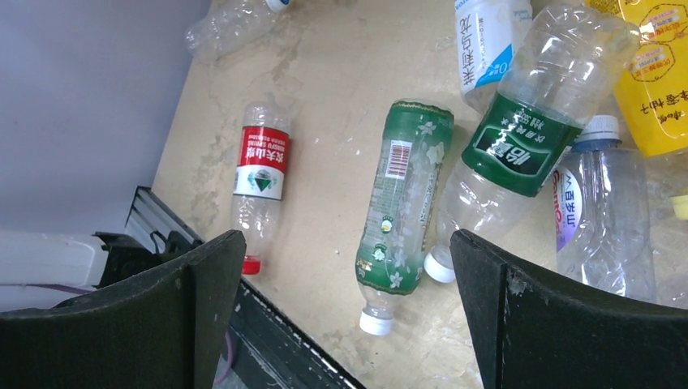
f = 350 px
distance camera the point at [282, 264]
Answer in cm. 47.3 cm
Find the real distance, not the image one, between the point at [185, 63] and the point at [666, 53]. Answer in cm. 76.9 cm
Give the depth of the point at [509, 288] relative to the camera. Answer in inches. 3.8 in
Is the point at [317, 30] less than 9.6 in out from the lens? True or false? False
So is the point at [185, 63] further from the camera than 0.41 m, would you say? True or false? True
